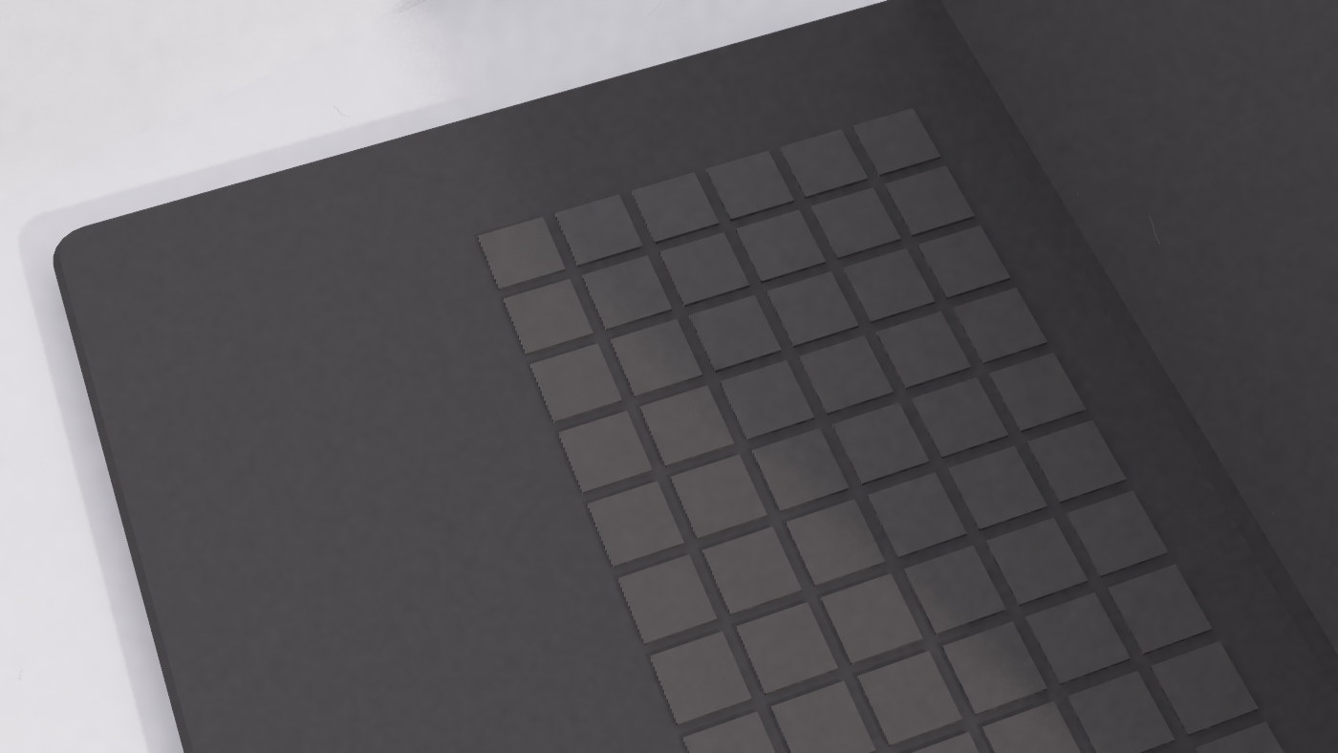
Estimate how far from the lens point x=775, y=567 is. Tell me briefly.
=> Roughly 43.0 centimeters from the viewpoint.
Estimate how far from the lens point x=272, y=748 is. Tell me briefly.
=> Roughly 40.8 centimeters from the viewpoint.
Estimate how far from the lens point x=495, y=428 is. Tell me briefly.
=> Roughly 44.9 centimeters from the viewpoint.
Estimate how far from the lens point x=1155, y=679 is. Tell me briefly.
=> Roughly 41.8 centimeters from the viewpoint.
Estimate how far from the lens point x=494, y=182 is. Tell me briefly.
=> Roughly 48.6 centimeters from the viewpoint.
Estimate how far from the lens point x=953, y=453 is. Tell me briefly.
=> Roughly 44.6 centimeters from the viewpoint.
